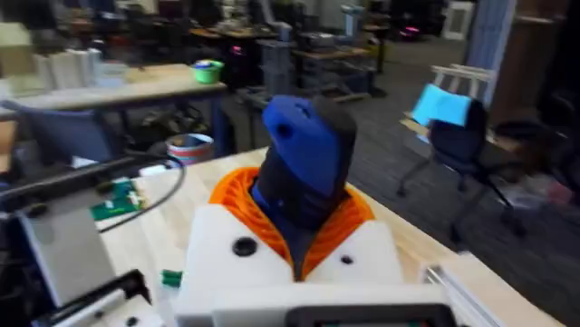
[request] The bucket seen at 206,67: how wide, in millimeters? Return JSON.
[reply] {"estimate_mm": 189}
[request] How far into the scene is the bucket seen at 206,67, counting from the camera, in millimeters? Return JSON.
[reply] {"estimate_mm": 2423}
